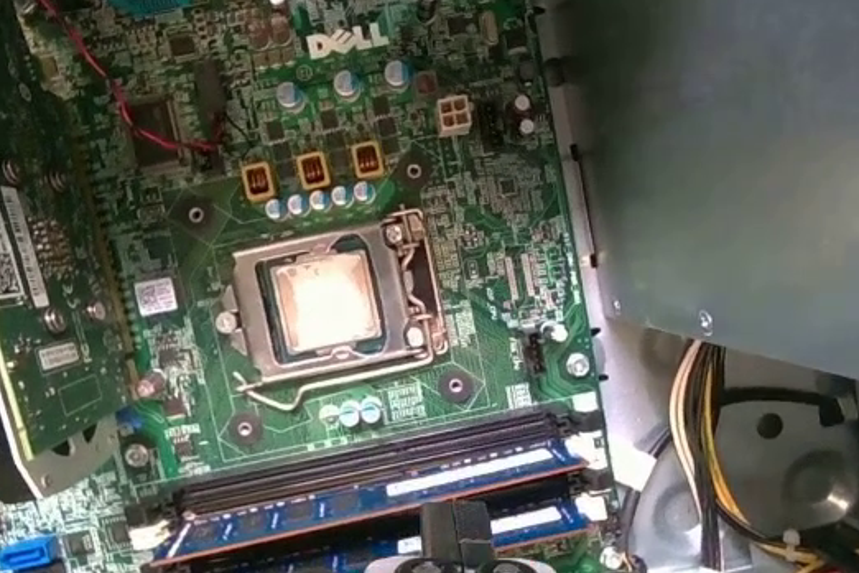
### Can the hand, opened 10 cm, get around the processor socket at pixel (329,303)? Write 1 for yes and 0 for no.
1

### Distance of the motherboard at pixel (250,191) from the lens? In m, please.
0.213 m.

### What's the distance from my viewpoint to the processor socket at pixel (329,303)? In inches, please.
Looks like 8.6 in.

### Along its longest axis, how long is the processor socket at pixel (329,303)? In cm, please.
I make the processor socket at pixel (329,303) about 7.3 cm.

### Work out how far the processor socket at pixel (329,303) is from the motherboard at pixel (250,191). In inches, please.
Close to 1.8 in.

